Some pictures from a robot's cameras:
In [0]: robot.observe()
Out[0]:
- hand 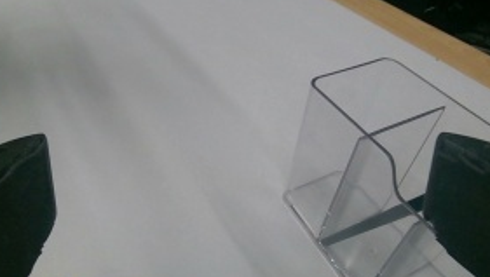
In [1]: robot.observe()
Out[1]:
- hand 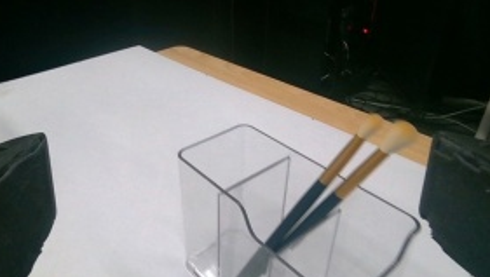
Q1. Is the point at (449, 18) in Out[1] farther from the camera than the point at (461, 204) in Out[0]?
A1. yes

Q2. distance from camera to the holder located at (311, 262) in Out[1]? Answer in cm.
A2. 23.2 cm

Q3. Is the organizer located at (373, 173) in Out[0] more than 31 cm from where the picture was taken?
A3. no

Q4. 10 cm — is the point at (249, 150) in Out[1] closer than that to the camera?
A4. no

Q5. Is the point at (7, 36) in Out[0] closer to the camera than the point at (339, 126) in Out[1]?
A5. yes

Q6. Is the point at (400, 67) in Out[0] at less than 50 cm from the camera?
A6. yes

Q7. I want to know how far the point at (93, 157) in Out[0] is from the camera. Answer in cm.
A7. 28.8 cm

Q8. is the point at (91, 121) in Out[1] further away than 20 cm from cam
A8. yes

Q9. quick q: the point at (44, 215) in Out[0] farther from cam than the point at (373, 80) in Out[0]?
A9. no

